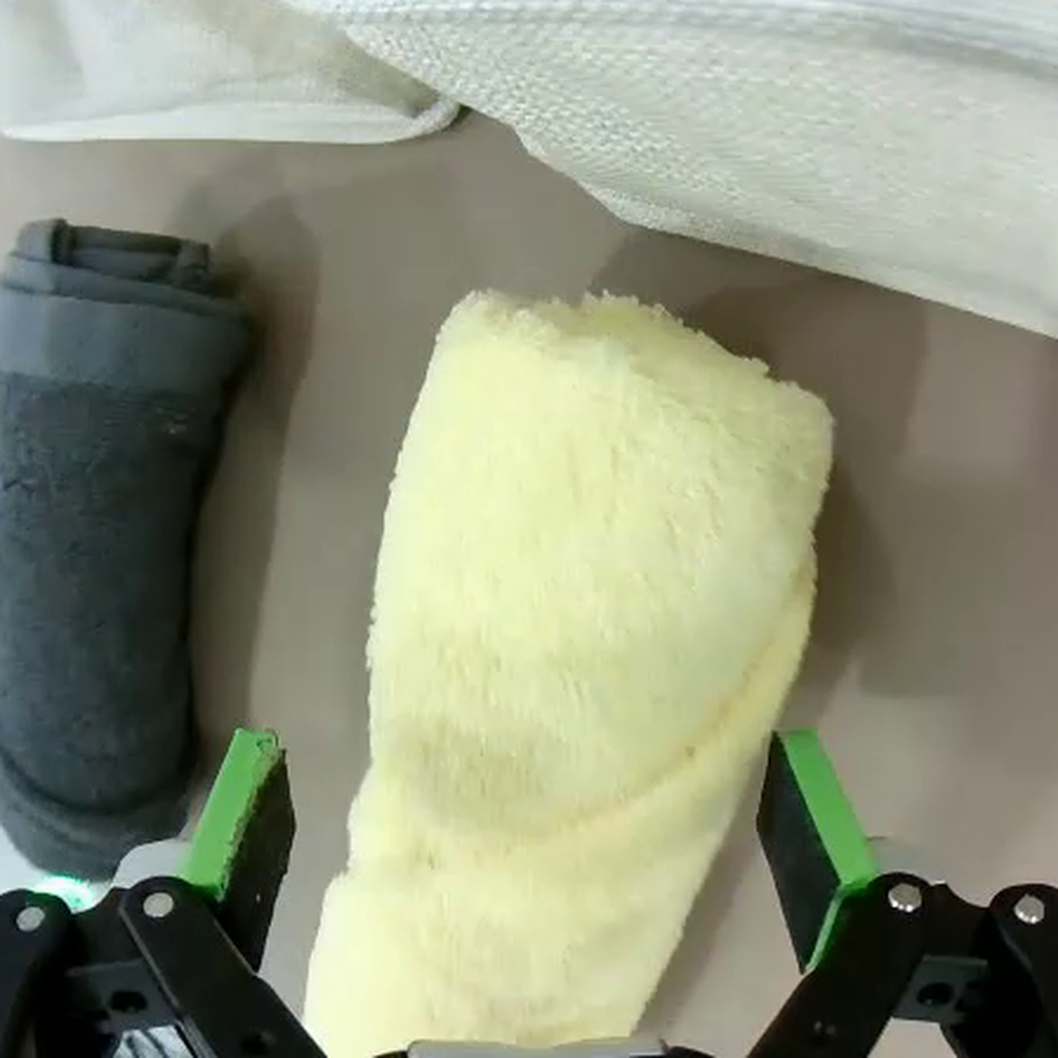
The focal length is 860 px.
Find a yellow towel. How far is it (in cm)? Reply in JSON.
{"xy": [597, 564], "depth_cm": 12.8}
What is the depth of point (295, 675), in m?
0.256
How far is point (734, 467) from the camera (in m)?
0.129
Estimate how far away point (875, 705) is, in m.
0.177
